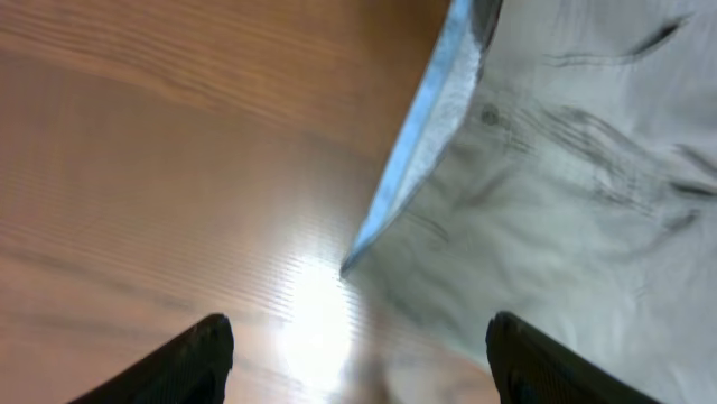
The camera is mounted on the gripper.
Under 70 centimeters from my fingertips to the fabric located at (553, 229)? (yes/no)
Yes.
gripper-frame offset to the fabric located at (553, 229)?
Right: 18.3 centimeters, down: 10.2 centimeters, forward: 22.7 centimeters.
